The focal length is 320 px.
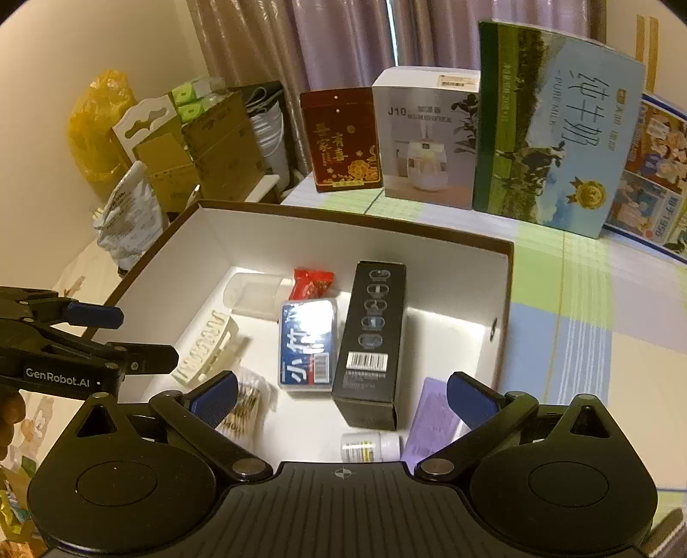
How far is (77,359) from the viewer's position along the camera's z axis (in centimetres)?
10.5

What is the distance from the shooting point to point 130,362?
14.8cm

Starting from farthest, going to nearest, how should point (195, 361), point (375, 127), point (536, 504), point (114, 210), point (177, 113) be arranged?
1. point (177, 113)
2. point (114, 210)
3. point (375, 127)
4. point (195, 361)
5. point (536, 504)

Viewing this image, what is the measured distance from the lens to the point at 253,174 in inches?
48.16

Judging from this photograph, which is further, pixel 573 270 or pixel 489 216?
pixel 489 216

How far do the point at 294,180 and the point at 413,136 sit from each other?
130.2 cm

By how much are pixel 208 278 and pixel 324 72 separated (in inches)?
49.50

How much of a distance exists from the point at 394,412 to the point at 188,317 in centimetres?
28.5

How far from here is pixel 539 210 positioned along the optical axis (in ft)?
1.228

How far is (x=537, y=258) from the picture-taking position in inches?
14.09

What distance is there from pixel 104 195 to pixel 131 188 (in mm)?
569

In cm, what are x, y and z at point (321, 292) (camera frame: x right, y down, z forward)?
(-2.3, -0.4, 35.1)

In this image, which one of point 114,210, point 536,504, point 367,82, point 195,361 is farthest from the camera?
point 367,82

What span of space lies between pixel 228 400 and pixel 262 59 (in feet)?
5.541

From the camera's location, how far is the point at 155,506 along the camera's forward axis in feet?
0.130

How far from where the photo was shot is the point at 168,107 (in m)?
1.063

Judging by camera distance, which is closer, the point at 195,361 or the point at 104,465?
the point at 104,465

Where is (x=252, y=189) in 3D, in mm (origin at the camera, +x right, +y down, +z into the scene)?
(-372, -436, 1230)

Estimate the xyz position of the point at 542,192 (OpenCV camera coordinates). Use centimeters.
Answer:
(26.5, -13.8, 35.1)

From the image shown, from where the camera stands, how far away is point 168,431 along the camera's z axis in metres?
0.070

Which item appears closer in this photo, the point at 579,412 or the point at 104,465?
the point at 104,465

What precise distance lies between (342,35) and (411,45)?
1.040 ft

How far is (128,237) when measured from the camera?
86.9 cm
